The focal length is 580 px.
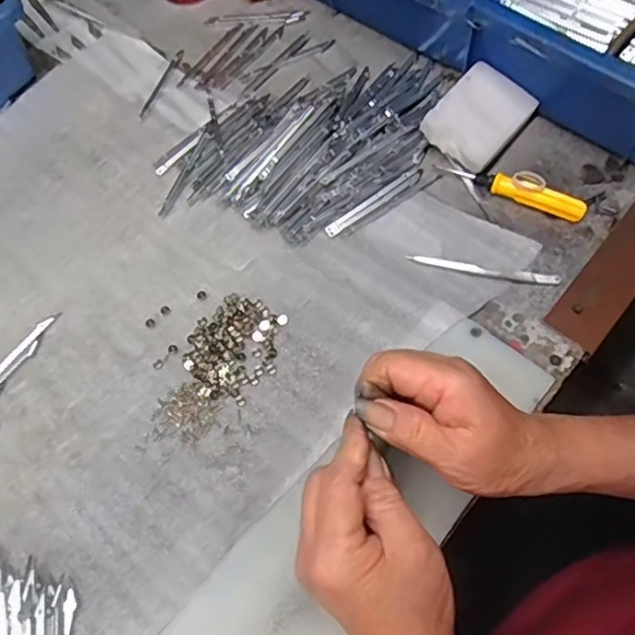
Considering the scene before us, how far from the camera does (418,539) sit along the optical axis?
0.855 feet

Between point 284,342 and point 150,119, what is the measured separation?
0.244 meters

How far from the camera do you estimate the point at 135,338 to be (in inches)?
16.26

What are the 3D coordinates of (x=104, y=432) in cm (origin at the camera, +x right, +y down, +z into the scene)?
(-14.4, 7.8, 38.5)

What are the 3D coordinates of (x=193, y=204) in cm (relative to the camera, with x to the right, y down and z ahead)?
(-9.8, -8.8, 45.6)

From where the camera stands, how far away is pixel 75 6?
56.2 cm

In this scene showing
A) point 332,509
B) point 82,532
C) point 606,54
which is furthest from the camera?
point 606,54

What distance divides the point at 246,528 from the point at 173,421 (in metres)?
0.088

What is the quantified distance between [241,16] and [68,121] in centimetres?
18.9

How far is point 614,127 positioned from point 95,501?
0.443 metres

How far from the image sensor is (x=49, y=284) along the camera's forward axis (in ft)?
1.424

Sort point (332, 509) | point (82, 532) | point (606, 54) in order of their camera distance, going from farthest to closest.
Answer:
point (606, 54)
point (82, 532)
point (332, 509)

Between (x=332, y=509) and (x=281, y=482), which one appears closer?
(x=332, y=509)

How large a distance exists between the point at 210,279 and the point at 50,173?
0.576 feet

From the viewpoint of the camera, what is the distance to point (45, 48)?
54.3 cm

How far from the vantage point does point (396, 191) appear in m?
0.453

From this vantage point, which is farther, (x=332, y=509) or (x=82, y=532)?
(x=82, y=532)

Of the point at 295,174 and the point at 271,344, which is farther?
the point at 295,174

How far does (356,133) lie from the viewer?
1.506ft

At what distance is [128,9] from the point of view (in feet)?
1.844

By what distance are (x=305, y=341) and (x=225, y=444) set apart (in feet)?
0.291

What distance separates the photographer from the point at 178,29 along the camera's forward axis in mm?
550

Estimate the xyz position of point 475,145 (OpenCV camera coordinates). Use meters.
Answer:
(0.120, -0.130, 0.444)
